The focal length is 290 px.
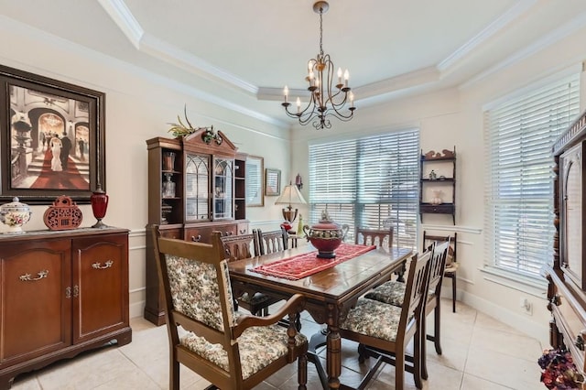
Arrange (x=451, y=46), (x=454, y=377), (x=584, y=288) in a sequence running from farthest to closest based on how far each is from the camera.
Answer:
(x=451, y=46), (x=454, y=377), (x=584, y=288)

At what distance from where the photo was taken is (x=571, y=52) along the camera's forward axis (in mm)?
2439

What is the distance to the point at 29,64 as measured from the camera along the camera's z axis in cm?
243

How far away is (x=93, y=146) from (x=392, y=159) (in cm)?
378

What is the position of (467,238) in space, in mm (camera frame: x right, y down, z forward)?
(2177, 543, 3584)

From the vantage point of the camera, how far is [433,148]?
3922 millimetres

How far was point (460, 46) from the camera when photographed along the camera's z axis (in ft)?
9.82

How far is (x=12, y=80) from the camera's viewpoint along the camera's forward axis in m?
2.34

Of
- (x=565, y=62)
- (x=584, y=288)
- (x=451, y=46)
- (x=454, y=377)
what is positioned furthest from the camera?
(x=451, y=46)

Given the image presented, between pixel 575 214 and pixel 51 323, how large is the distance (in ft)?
11.3

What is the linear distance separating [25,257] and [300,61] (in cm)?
311

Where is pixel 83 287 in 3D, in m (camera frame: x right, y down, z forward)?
(-1.72, 0.77, 2.37)

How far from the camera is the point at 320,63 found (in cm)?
247

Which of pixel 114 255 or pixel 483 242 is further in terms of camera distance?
pixel 483 242

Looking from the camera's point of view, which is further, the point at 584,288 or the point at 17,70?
the point at 17,70

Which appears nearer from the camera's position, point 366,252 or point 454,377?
point 454,377

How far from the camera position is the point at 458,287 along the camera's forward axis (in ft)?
12.2

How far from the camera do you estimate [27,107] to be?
2.42 m

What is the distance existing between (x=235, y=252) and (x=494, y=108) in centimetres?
324

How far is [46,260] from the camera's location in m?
2.17

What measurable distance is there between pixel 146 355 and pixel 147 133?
2281 millimetres

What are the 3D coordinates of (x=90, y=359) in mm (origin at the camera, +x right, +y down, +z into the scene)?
(-1661, 1346, 2352)

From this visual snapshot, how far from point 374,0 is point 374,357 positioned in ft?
9.28
